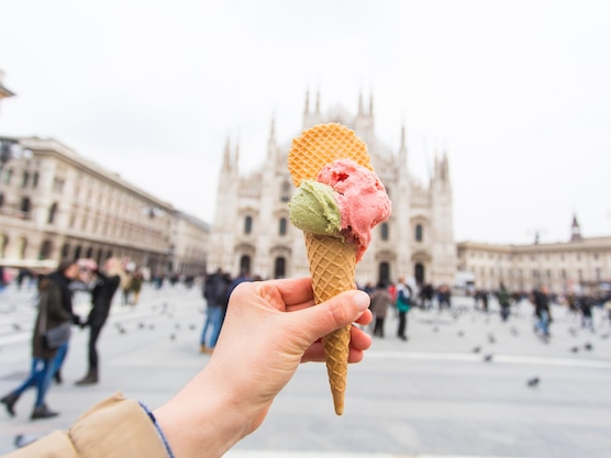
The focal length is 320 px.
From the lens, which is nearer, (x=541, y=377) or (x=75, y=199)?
(x=541, y=377)

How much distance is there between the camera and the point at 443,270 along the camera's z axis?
2834cm

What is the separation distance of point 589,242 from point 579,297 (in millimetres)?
42471

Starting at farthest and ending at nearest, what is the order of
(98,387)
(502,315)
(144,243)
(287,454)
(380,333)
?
(144,243)
(502,315)
(380,333)
(98,387)
(287,454)

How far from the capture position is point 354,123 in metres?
32.0

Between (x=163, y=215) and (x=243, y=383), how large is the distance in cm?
4545

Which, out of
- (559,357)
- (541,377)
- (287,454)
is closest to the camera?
(287,454)

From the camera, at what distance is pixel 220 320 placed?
18.8ft

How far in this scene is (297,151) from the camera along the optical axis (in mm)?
1805

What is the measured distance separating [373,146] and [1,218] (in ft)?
96.8

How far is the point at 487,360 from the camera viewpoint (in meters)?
5.57

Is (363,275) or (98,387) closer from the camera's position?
(98,387)

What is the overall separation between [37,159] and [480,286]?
53039mm

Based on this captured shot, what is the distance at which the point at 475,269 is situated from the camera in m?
47.8

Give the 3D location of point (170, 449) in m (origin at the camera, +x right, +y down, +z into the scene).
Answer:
(-0.33, 0.55, 0.79)

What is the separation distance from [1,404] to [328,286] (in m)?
3.68

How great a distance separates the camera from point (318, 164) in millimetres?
1770

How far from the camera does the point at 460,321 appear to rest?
12037 mm

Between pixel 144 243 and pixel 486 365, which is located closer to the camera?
pixel 486 365

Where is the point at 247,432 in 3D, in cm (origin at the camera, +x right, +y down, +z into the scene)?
(-19, 65, 104)

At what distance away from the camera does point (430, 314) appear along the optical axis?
47.0ft

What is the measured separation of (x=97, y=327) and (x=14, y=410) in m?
1.06

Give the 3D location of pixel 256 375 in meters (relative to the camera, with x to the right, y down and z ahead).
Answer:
(-0.16, 0.47, 1.04)
